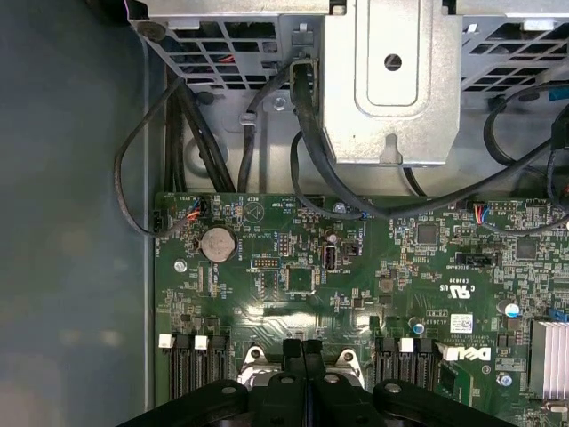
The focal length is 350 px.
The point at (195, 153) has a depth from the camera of 22.5 cm.
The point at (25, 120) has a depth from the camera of 11.4 cm.
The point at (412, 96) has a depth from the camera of 12.4 cm.
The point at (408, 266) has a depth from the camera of 20.8 cm.
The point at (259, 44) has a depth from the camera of 15.2 cm.
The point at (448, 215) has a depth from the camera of 20.6 cm.
